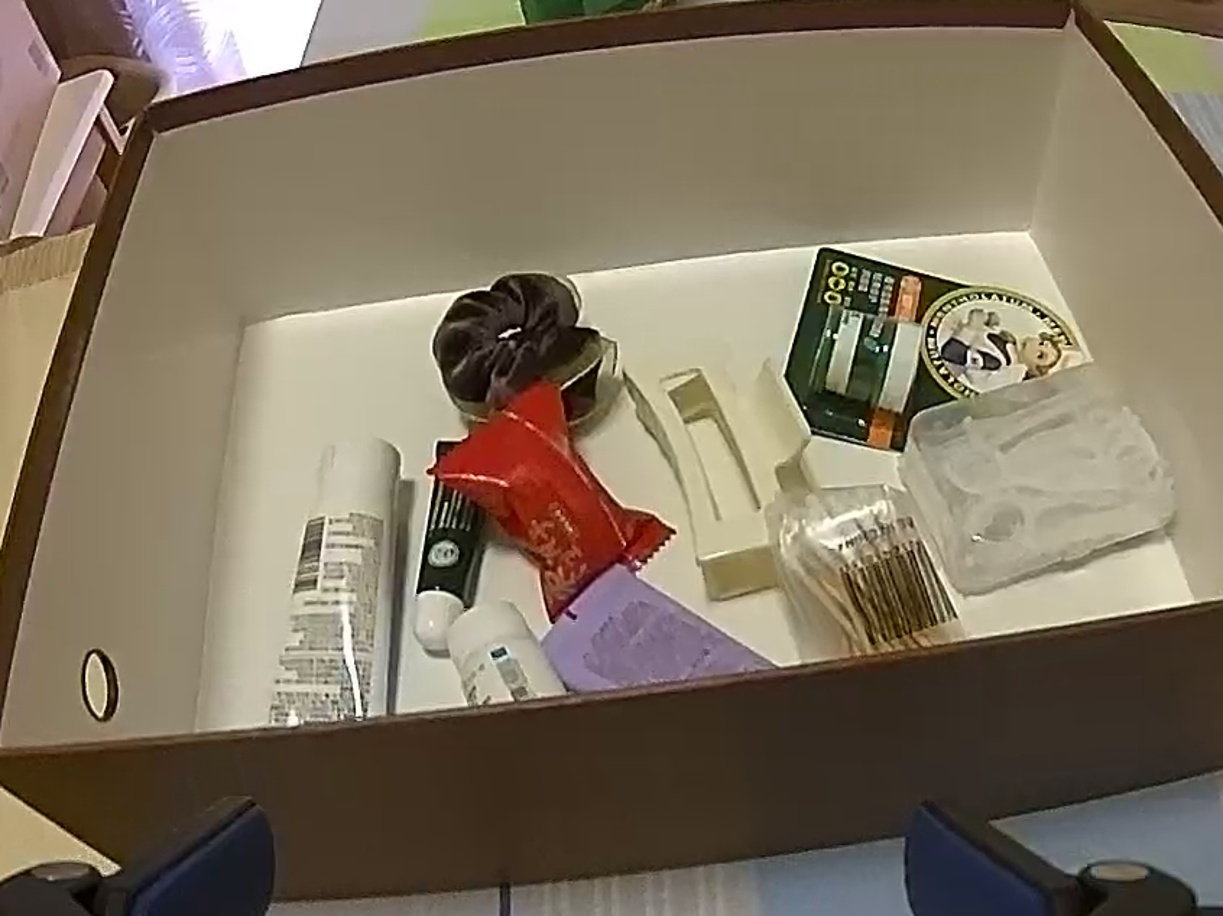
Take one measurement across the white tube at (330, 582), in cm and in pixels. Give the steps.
Real size ≈ 3.3 cm
Edge pixels: (293, 580), (394, 588)
Size in pixels = √((394 − 293)² + (588 − 580)²) = 101 px
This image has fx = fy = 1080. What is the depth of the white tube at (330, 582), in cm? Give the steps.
Distance = focal length × real size / size in pixels = 1080 × 3.3 / 101 = 35.3 cm
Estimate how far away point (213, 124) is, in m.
0.344
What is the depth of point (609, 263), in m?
0.421
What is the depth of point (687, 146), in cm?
37.5
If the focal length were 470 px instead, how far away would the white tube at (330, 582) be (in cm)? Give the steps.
Distance = focal length × real size / size in pixels = 470 × 3.3 / 101 = 15.4 cm
